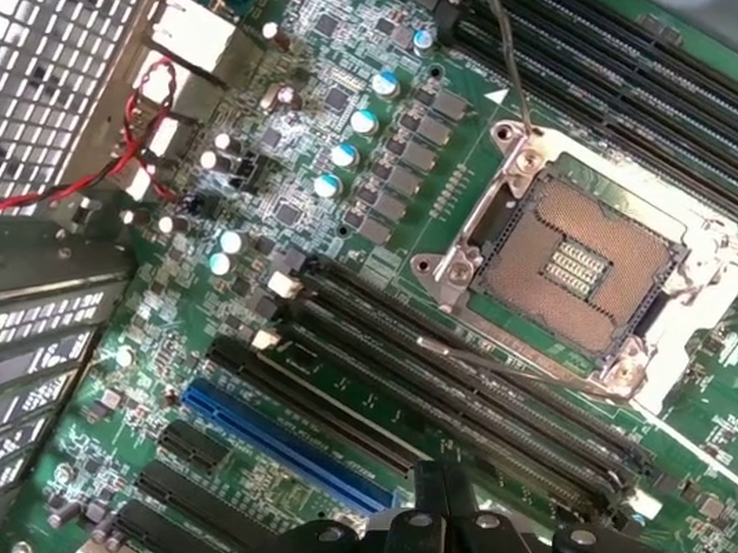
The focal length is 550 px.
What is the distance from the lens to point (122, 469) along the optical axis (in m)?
0.229

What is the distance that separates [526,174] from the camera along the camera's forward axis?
18.8cm

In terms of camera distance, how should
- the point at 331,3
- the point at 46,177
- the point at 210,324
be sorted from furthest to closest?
the point at 210,324 > the point at 331,3 > the point at 46,177

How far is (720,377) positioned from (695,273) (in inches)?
1.63

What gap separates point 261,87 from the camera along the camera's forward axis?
0.203 meters

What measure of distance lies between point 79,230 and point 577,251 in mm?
177

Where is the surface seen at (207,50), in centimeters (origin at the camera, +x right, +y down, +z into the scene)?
(-5.1, -7.2, 17.4)

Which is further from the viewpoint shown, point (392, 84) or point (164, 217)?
point (164, 217)

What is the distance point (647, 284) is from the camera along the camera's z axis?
0.190m

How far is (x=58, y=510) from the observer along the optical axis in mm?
227

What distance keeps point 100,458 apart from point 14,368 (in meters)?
0.064

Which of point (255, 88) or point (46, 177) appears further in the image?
point (255, 88)

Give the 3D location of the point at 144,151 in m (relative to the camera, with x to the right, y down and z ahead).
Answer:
(-0.081, -0.045, 0.198)

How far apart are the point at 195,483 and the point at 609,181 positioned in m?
0.200

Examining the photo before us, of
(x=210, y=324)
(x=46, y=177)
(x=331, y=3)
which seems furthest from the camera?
(x=210, y=324)

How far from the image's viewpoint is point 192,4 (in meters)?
0.174

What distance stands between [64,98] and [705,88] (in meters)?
0.207

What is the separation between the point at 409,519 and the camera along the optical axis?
10.7cm

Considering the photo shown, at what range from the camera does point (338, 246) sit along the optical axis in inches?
8.11

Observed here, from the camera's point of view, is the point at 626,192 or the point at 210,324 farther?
the point at 210,324

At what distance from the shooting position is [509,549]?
96 mm

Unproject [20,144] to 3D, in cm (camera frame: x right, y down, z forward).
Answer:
(-10.0, -3.8, 15.8)
